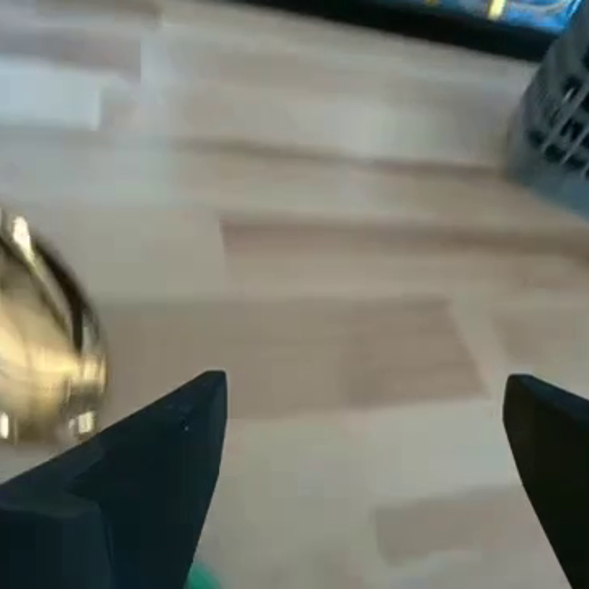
Input: In the wrist view, how should the gripper be shifted to sit in line with the gold spoon? I need it in centimetres.
Output: 8.1 centimetres left and 0.8 centimetres up, roughly.
Input: camera to the gold spoon distance pls
I need it in centimetres.
Output: Its depth is about 12.4 centimetres.
